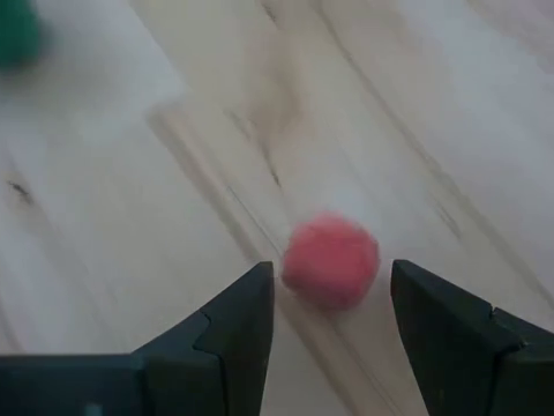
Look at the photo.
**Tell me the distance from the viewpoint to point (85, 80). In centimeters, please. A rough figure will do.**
Approximately 16 centimeters.

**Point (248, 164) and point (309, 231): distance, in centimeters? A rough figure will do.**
Approximately 4 centimeters.

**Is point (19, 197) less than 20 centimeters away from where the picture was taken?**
Yes.

